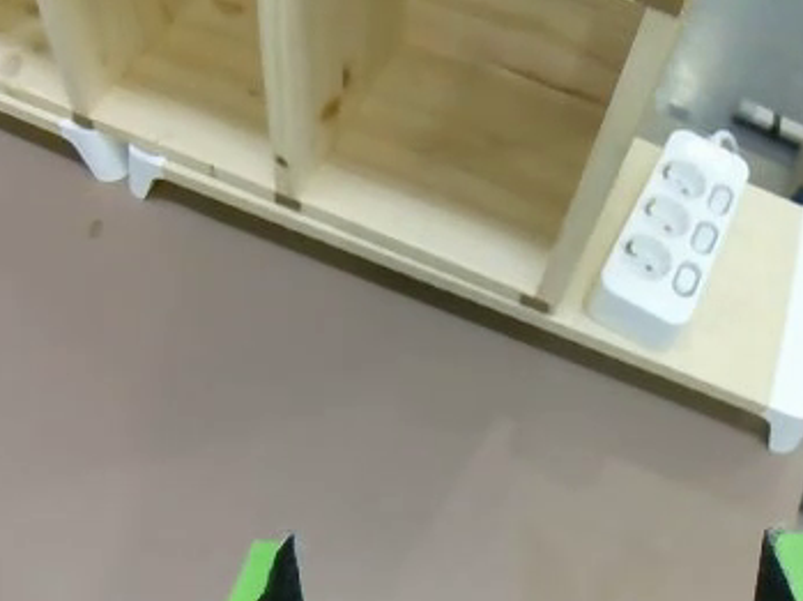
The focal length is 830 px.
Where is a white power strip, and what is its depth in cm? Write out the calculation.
Position in the image: (659, 268)
Opposite edges: (633, 212), (717, 254)
Size in the image = √((717 - 633)² + (254 - 212)²) = 94 px
True size ≈ 6.9 cm
Depth = focal length · true size / size in the image = 830 · 6.9 / 94 = 60.9 cm
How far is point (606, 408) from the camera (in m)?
0.610
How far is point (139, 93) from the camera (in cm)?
58.7
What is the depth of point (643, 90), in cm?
38.3
